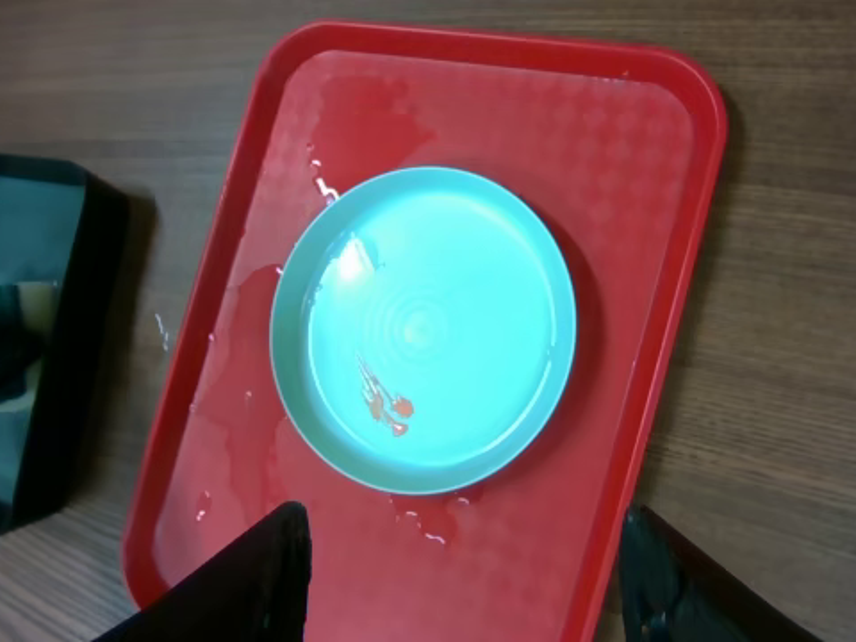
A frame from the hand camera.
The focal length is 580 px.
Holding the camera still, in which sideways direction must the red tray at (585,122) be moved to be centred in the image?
left
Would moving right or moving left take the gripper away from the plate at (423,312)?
right
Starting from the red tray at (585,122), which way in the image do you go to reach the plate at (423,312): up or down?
down
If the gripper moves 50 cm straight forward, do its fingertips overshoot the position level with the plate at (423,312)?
yes
